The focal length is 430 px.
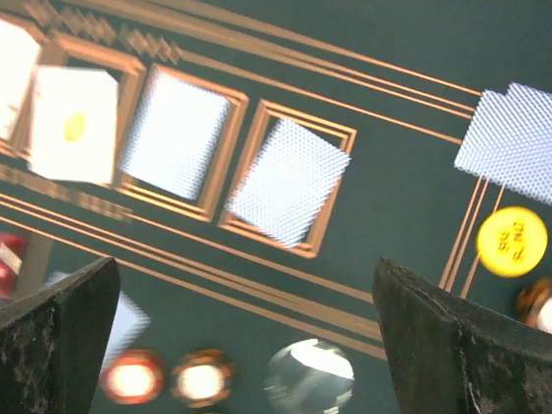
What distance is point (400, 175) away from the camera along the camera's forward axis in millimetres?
336

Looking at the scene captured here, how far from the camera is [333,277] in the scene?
343mm

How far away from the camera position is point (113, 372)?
0.342 m

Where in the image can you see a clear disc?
[308, 376]

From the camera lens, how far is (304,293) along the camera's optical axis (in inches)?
13.57

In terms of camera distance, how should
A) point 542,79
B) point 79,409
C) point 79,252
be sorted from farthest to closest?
point 79,252
point 542,79
point 79,409

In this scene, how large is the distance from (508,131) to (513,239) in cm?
8.2

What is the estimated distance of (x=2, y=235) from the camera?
360 mm

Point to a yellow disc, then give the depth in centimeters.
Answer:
(511,240), 33.0 centimeters

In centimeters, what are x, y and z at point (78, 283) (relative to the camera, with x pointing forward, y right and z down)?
(11.6, -5.5, 2.1)

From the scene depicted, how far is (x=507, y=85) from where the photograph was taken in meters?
0.329

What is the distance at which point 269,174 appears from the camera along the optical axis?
1.125ft

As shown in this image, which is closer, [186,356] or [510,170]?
[510,170]

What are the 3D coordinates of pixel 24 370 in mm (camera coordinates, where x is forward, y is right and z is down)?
(87, -53, 34)

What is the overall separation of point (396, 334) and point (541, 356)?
6.1 cm

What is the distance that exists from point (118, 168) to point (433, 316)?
30.9 cm

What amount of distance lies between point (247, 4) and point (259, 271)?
0.212 meters

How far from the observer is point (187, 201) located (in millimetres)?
348

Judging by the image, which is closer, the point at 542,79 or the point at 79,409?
the point at 79,409
